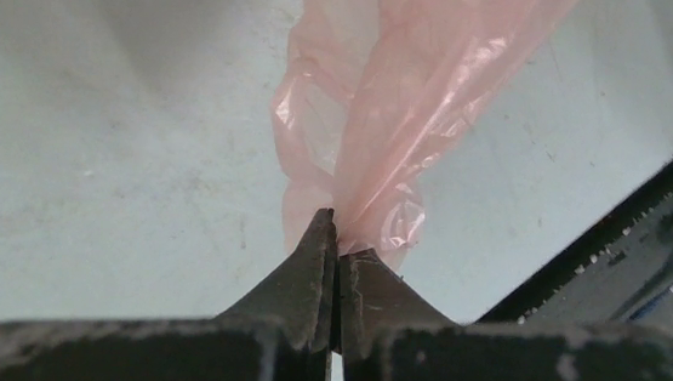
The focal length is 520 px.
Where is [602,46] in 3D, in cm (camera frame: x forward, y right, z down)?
(31.9, 16.7, -9.0)

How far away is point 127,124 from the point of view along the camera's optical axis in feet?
0.709

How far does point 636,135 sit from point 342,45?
218mm

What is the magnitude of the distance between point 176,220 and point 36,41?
89 millimetres

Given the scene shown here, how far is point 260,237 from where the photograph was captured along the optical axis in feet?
0.801

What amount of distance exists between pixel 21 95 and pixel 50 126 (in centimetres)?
1.5

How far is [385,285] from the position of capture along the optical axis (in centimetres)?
9.3

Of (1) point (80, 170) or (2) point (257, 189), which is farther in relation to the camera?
(2) point (257, 189)

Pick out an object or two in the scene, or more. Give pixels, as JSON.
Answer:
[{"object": "film", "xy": [437, 41]}]

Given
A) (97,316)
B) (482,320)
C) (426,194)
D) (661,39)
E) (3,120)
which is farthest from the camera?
(661,39)

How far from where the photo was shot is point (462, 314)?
29.7cm

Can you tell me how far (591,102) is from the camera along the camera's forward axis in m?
0.320

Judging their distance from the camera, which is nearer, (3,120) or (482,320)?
(3,120)

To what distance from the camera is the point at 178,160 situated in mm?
226

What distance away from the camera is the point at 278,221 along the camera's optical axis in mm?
247

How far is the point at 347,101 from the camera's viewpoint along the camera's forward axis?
0.254 metres

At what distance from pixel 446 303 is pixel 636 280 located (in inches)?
5.94

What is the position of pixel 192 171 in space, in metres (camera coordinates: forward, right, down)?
(0.229, -0.063, -0.008)
